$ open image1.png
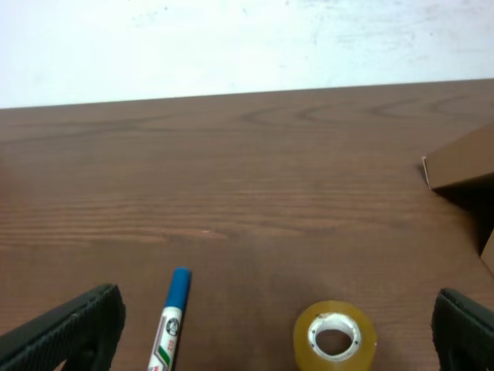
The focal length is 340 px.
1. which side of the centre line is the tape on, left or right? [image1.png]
right
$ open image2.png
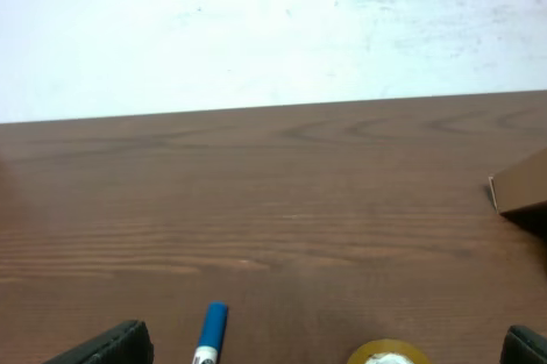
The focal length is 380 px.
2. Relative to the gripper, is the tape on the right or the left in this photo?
right
